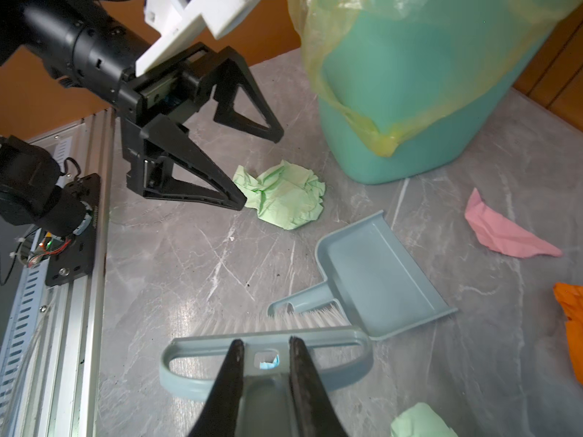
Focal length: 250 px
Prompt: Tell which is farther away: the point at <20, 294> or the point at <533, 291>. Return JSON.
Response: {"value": "point at <20, 294>"}

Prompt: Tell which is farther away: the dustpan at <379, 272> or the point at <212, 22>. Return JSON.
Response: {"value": "dustpan at <379, 272>"}

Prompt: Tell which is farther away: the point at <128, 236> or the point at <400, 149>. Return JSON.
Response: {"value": "point at <128, 236>"}

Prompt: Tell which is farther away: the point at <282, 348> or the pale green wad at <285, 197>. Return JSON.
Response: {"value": "pale green wad at <285, 197>"}

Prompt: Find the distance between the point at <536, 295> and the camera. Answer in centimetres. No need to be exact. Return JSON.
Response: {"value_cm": 29}

